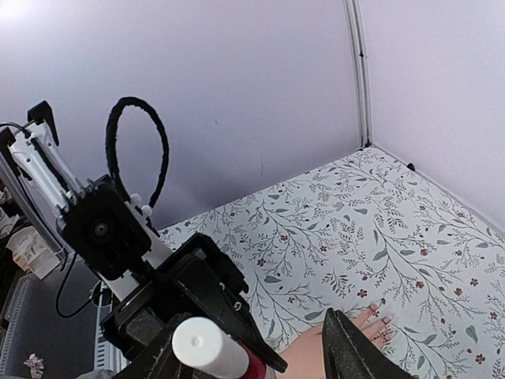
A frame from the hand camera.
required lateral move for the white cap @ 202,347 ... left
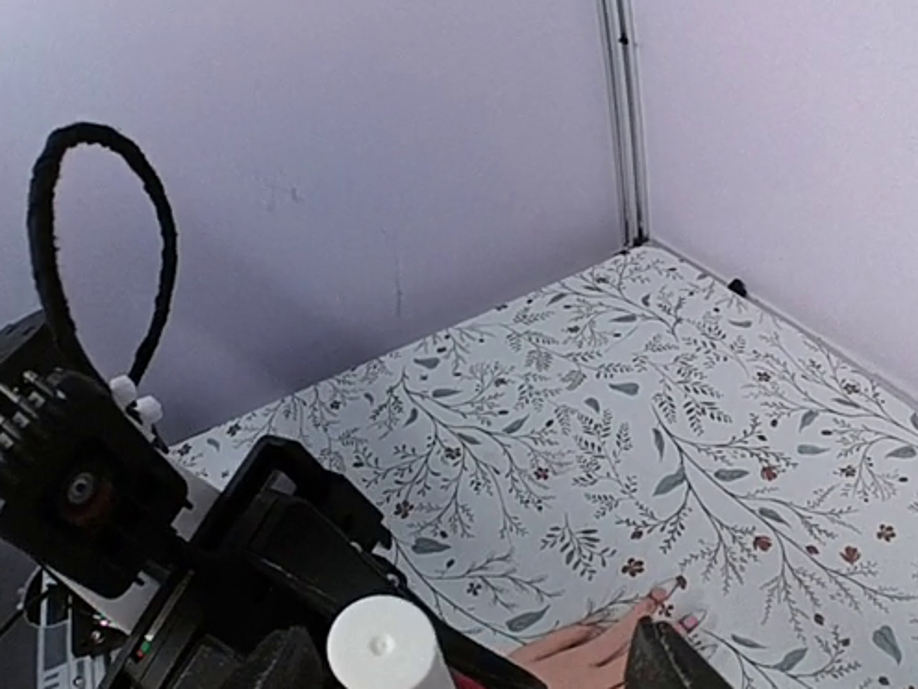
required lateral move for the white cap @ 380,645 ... left
